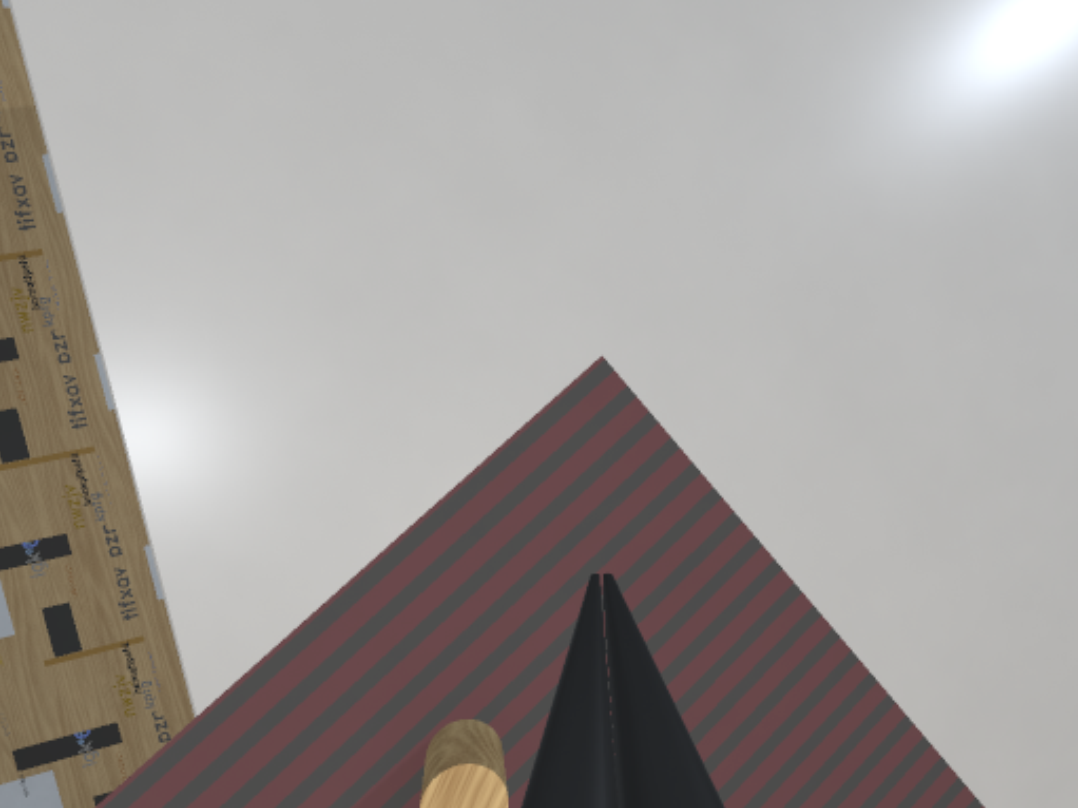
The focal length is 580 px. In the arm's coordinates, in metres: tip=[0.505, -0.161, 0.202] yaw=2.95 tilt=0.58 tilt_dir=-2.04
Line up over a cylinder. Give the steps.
Cylinder: pixel (463, 785)
Spot straight below the gripper: (528, 500)
Gap right in the picture ≈ -0.032 m
Gap up in the picture ≈ -0.106 m
Picture right, in the arm's axes = (cos(yaw), sin(yaw)) = (cos(2.95), sin(2.95)) = (-0.982, 0.190)
Picture up, in the arm's axes = (-sin(yaw), cos(yaw)) = (-0.190, -0.982)
Move = gap right × picture right + gap up × picture up = -0.032 × (-0.982, 0.190) + (-0.106) × (-0.190, -0.982) = (0.052, 0.098) m
Goal = tip + move = (0.505, -0.161) + (0.052, 0.098) = (0.557, -0.063) m
Length of the move = √(0.052² + 0.098²) = 0.111 m
Already lined up (within 0.02 m)? 0.111 ≥ 0.02, so no
